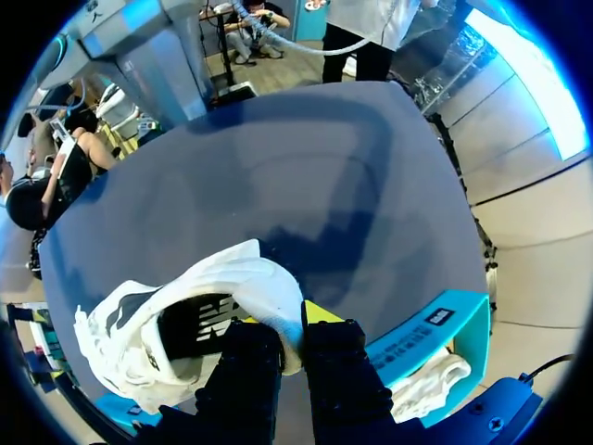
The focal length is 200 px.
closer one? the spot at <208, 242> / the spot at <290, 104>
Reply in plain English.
The spot at <208, 242> is closer.
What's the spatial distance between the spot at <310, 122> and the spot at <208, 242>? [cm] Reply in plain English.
Somewhere around 35.0 centimetres.
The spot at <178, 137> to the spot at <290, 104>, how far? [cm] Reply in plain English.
It's about 29.1 centimetres.
